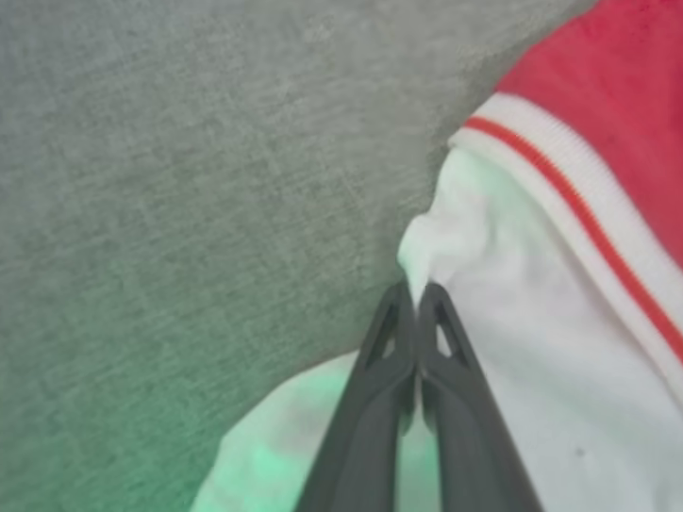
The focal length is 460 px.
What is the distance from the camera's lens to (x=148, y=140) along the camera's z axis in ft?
0.38

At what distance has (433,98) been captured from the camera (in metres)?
0.12

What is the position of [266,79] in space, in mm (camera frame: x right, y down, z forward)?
(-19, -45, 120)

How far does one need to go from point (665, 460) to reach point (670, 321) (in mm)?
31

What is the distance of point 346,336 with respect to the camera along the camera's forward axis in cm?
11.4

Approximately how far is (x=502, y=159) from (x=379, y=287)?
44 mm

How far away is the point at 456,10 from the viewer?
0.413 feet

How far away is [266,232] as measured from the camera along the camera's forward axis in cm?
11.6

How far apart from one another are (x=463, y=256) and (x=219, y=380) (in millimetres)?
62

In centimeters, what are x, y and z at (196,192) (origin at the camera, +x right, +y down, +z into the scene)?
(-3.4, -1.5, 11.6)

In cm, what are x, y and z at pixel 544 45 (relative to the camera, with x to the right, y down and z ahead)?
(5.4, -5.7, 11.4)

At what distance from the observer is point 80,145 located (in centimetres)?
11.6

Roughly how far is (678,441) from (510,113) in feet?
0.28

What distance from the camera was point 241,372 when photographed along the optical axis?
4.43 inches

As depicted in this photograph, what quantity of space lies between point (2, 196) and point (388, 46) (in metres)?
0.10

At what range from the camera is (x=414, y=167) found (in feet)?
0.39

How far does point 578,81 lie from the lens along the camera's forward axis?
111mm

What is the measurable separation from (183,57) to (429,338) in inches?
3.63
